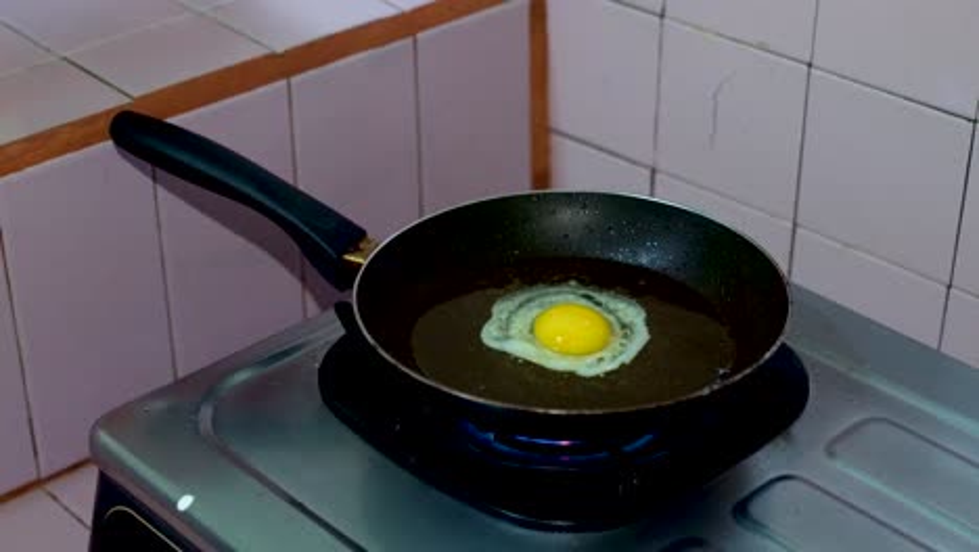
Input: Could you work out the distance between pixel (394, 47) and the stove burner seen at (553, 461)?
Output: 1.4 feet
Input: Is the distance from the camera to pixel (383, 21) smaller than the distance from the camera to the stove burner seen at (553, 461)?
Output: no
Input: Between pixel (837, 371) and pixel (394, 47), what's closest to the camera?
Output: pixel (837, 371)
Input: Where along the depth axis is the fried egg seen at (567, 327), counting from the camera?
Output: 4.1 feet
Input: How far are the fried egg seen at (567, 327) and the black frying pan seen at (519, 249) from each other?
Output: 0.4 feet
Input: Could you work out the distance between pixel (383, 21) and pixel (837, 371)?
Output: 1.3 feet
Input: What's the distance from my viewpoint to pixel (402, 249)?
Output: 4.3 feet
